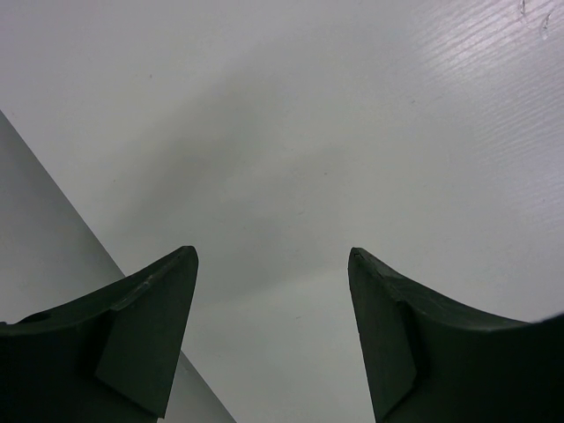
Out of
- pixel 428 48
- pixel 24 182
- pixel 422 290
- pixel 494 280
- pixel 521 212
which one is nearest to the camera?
pixel 422 290

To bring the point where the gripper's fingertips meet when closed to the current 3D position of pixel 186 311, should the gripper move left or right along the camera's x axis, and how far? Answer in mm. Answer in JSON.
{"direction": "left", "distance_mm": 33}

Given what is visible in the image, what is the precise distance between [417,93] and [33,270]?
37.7 centimetres

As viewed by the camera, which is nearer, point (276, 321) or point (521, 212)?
point (521, 212)

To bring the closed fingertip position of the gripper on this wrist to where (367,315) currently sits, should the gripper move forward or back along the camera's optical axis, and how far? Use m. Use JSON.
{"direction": "back", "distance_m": 0.032}

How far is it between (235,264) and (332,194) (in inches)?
3.96

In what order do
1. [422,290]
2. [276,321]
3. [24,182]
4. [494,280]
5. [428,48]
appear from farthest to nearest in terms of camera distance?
[24,182], [276,321], [494,280], [428,48], [422,290]

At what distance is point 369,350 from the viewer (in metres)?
0.115

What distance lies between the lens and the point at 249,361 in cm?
31.9

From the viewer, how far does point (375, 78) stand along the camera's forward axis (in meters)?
0.212

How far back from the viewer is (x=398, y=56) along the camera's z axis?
20.5 cm

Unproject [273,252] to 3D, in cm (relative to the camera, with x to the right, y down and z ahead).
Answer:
(-0.8, 2.8, 27.2)

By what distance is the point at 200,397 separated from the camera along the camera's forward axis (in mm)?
415

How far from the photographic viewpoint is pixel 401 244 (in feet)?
0.810

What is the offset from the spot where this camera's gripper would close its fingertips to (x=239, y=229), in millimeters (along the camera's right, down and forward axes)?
(-29, -6, 121)

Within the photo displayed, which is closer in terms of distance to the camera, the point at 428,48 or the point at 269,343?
the point at 428,48

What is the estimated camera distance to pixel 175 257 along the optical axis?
0.421ft

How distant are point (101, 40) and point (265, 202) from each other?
16.2 cm

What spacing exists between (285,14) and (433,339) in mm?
208

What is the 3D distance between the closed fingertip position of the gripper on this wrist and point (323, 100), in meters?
0.121

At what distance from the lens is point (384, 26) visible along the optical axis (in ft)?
0.659

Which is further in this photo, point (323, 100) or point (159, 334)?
point (323, 100)

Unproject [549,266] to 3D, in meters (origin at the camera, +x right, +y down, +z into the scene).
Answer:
(0.180, 0.034, 0.231)

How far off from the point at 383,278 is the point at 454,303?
23 mm

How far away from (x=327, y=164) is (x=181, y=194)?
0.384ft

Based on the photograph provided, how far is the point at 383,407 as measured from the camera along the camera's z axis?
9.9cm

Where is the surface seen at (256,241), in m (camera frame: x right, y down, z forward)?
(-0.022, 0.019, 0.271)
